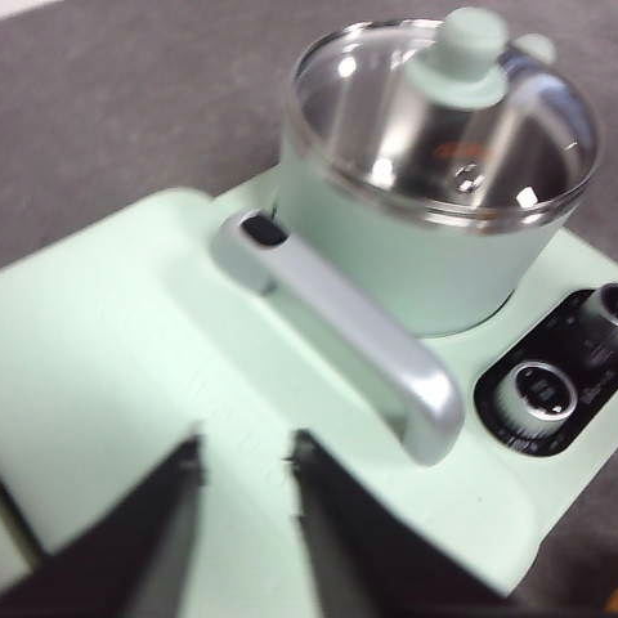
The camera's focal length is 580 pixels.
the pot handle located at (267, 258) ahead of fingertips along the gripper's pointing direction (centimetres):
14.6
the pot handle sideways distance from gripper (centimetres; use signs: + is right):
+0.7
